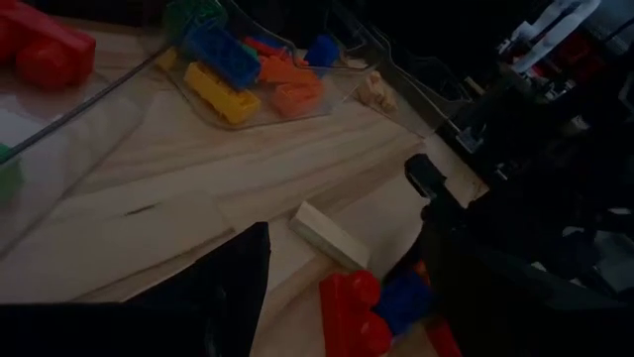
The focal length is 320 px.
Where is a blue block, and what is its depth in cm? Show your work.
Pixel: (216, 49)
Edges: (192, 30), (255, 79)
Apparent span = √((255 − 192)² + (79 − 30)²) = 80 px
True span ≈ 7.5 cm
Distance from the camera = focal length × true span ÷ apparent span = 320 × 7.5 ÷ 80 = 30.0 cm
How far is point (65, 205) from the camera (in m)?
0.19
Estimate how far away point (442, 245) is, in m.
0.09
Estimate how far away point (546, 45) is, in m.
2.45
